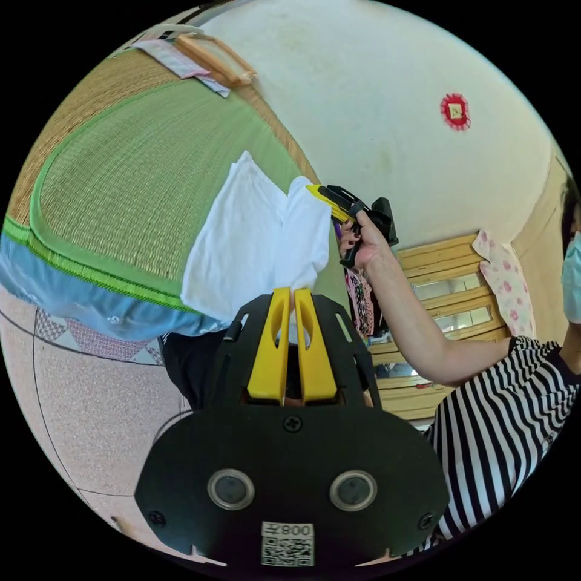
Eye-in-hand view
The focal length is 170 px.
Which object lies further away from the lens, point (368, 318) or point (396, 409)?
point (396, 409)

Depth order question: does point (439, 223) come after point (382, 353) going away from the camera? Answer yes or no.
no

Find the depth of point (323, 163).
1.12 m

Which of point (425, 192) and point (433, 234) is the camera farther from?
point (433, 234)

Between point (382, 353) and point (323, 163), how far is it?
2.38 m

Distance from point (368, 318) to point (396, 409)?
1.65 m

